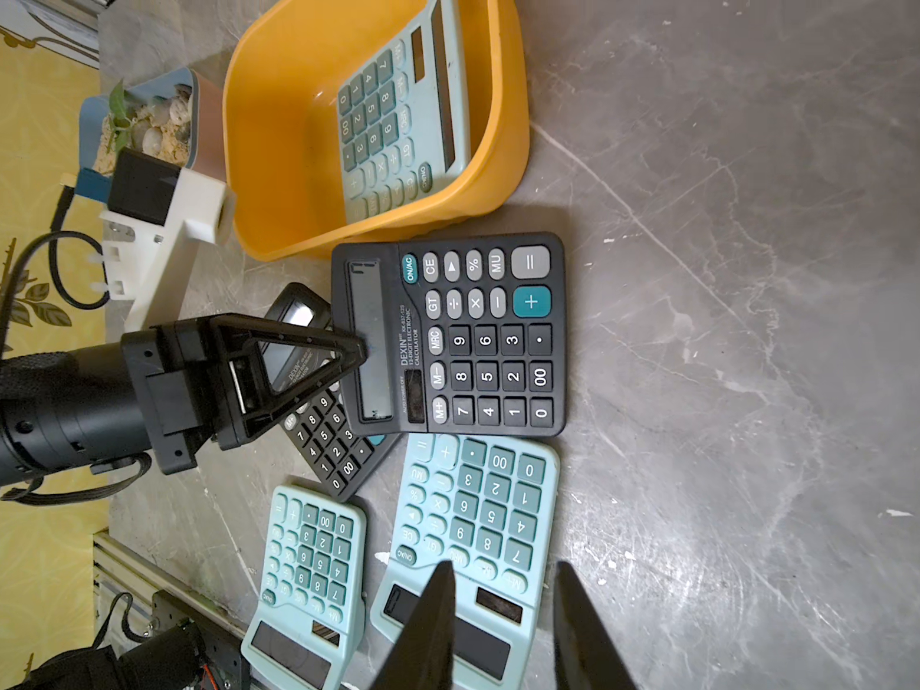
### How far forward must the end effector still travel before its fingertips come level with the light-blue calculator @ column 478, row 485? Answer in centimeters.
14.5 centimeters

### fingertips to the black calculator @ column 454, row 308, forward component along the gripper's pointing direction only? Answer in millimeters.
192 millimeters

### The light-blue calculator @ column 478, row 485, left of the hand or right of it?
left

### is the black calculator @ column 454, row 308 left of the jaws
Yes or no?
yes

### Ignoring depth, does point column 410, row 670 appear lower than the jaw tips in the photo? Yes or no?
yes

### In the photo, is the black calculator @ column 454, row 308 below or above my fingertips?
above

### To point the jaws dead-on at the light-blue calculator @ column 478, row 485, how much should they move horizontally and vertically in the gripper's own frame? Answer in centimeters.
left: 1.3 centimeters and down: 10.8 centimeters

